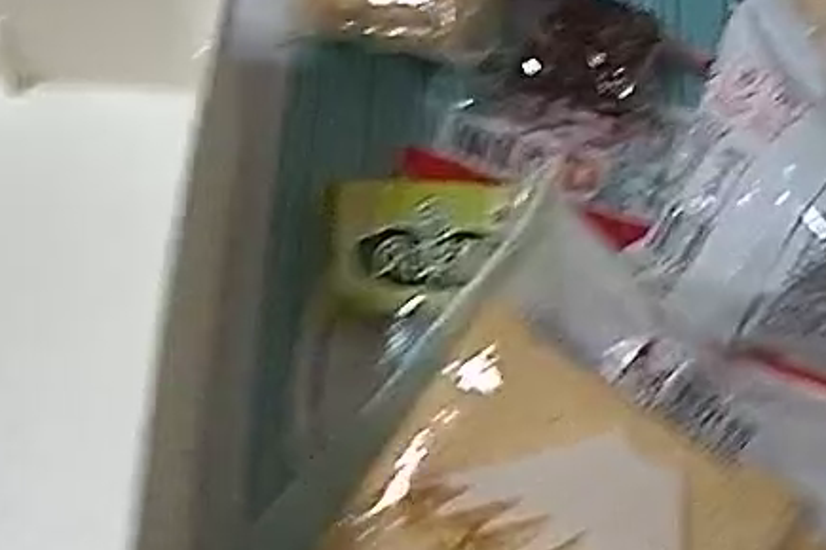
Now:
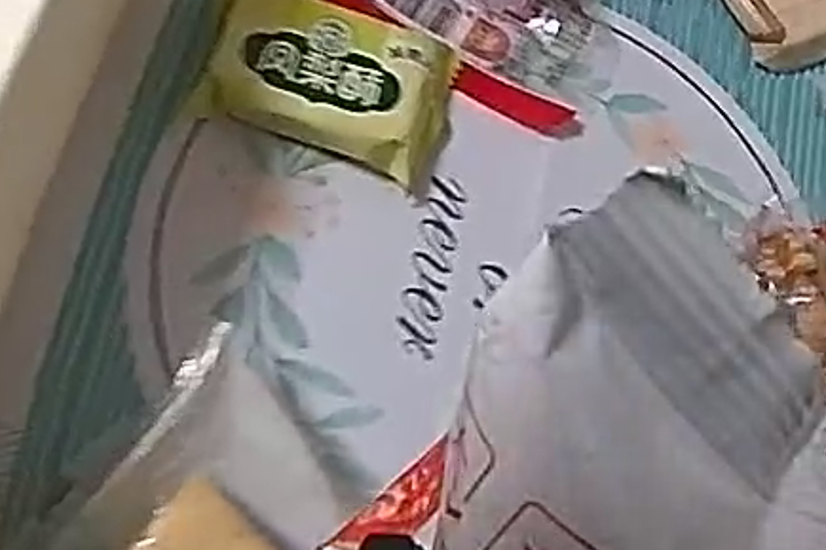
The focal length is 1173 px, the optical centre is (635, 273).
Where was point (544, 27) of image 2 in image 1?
[629, 147]
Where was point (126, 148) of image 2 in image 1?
[267, 368]
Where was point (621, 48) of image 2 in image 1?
[707, 147]
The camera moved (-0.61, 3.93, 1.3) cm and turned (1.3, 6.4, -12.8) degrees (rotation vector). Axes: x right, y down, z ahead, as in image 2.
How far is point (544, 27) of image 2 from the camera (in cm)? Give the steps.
Match in image 1: (629, 147)
Lens distortion: small
Corrected for the turn = (629, 147) rotated by (-1.3, -6.4, 12.8) degrees = (524, 160)
Shift in y = 160 - 27 = 133 px
Pixels from centre = 160 - 273 = -113 px
Depth = (focal length · move down - pixels from centre · move ahead) / shift = (1173 · 3.93 - (-113) · 1.3) / 133 = (4609.89 - (-146.9)) / 133 = 4756.79 / 133 = 35.8 cm
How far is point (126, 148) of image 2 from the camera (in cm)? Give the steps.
Match in image 1: (267, 368)
Lens distortion: too large to triangulate
Depth ≈ 28.9 cm
